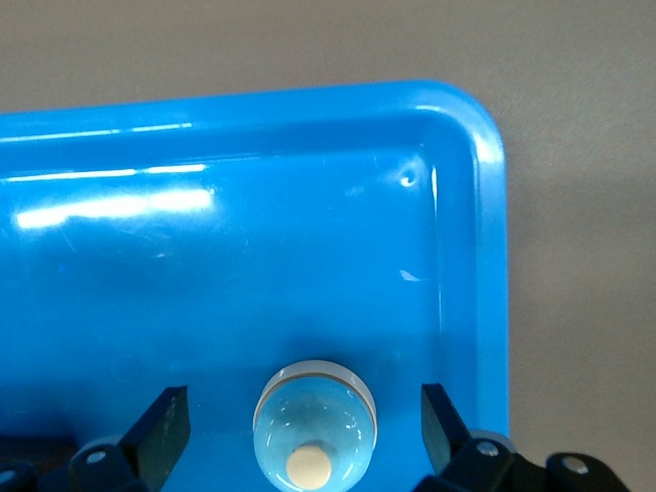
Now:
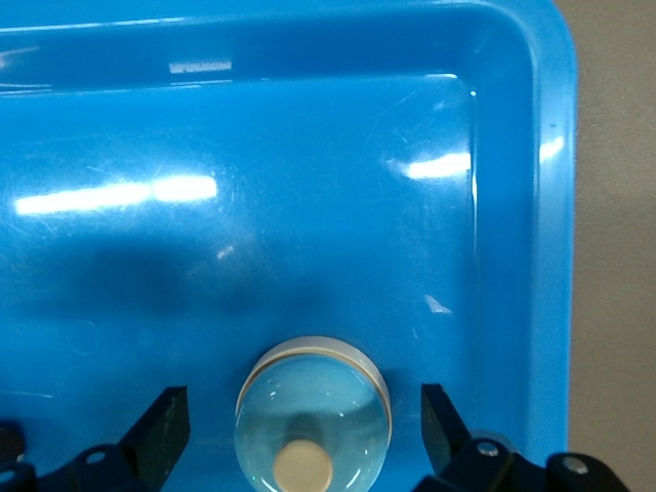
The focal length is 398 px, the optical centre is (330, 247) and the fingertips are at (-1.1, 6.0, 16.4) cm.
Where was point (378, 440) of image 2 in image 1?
[366, 440]
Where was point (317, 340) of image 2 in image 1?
[315, 364]
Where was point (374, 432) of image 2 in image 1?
[362, 435]
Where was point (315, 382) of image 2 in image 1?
[314, 399]
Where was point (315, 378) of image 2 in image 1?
[314, 396]
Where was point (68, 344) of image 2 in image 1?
[112, 374]
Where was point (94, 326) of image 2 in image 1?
[133, 358]
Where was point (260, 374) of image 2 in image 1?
[272, 393]
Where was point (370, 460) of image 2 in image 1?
[360, 457]
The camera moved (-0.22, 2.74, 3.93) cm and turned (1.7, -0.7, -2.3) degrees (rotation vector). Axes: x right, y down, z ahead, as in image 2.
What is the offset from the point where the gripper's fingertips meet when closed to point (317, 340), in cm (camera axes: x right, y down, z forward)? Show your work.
Same point in image 1: (315, 364)
Lens distortion: small
Corrected for the turn = (315, 364) rotated by (-1.7, 0.7, 2.3) degrees = (315, 376)
Disparity in y = 376 − 340 = 36 px
Pixels from centre = 376 − 247 = 129 px
Depth = (focal length × move down − pixels from centre × move ahead) / disparity = (398 × 2.74 − 129 × 3.93) / 36 = (1090.52 − 506.97) / 36 = 583.55 / 36 = 16.2 cm
Right of the camera = (x − centre x) × depth / focal length = (317 − 330) × 16.2 / 398 = -0.5 cm
Down from the camera = (y − centre y) × depth / focal length = (340 − 247) × 16.2 / 398 = 3.8 cm
Offset = (right, down, depth) − fingertips = (-0.5, 3.8, 16.2) − (-1.1, 6.0, 16.4) = (0.6, -2.2, -0.2) cm
Would the fingertips close on that exact spot? no
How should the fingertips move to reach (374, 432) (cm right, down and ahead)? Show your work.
Same point in image 1: (362, 435)
Lens distortion: small
Corrected for the turn = (362, 435) rotated by (-1.7, 0.7, 2.3) degrees = (359, 451)
Disparity in y = 451 − 432 = 19 px
Pixels from centre = 451 − 247 = 204 px
Depth = (focal length × move down − pixels from centre × move ahead) / disparity = (398 × 2.74 − 204 × 3.93) / 19 = (1090.52 − 801.72) / 19 = 288.8 / 19 = 15.2 cm
Right of the camera = (x − centre x) × depth / focal length = (374 − 330) × 15.2 / 398 = 1.7 cm
Down from the camera = (y − centre y) × depth / focal length = (432 − 247) × 15.2 / 398 = 7.1 cm
Offset = (right, down, depth) − fingertips = (1.7, 7.1, 15.2) − (-1.1, 6.0, 16.4) = (2.8, 1.1, -1.2) cm
Would the fingertips close on that exact spot? maybe
